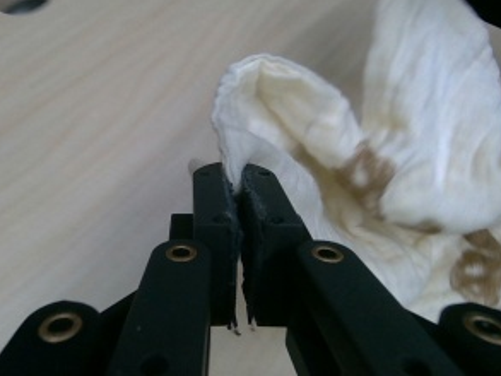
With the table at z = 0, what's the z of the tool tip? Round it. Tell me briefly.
The tool tip's height over the table is 0.10 meters.

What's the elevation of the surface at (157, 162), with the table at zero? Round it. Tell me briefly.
Relative to the table, the height of the surface at (157, 162) is 0.00 meters.

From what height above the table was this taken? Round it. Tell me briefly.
The lens's height over the table is 0.20 meters.

